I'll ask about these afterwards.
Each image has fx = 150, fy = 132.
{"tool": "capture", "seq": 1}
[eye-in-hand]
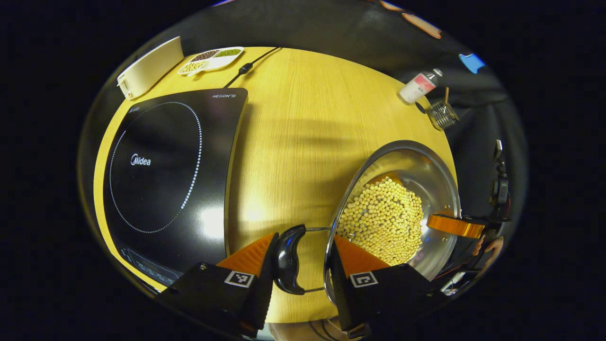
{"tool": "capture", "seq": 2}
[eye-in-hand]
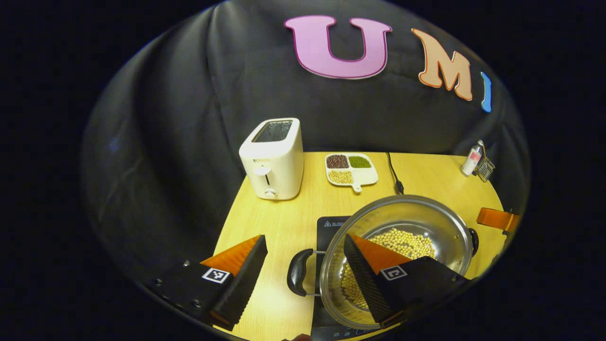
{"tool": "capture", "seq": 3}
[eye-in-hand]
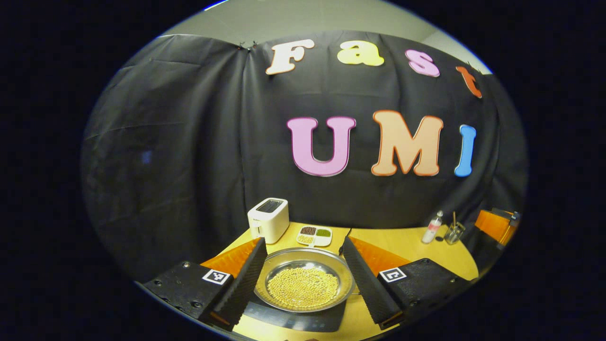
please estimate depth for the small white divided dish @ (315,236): 0.63 metres.
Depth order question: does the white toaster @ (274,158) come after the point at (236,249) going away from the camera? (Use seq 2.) Yes.
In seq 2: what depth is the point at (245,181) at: 0.44 metres.
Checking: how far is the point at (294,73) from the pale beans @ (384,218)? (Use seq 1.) 0.35 metres.
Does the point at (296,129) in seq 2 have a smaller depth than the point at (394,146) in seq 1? No.
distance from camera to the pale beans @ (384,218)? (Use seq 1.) 0.18 metres.
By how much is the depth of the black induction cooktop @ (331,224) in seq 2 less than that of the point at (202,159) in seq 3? 0.34 metres.
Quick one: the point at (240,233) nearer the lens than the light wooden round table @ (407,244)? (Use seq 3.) No.
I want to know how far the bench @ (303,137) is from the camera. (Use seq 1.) 0.22 metres.
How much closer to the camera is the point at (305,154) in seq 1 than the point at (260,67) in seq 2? 0.13 metres.
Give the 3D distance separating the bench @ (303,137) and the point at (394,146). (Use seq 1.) 0.13 metres.
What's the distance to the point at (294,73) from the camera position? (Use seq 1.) 0.26 metres.
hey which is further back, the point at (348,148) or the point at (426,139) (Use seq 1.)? The point at (426,139).
